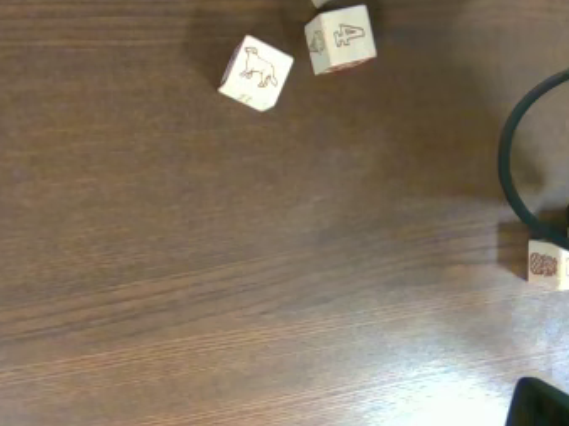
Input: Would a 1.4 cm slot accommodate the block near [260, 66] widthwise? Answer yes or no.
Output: no
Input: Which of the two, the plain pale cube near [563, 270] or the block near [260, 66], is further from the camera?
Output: the plain pale cube
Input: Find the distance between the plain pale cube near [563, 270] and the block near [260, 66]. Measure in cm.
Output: About 23.7 cm, straight-line.
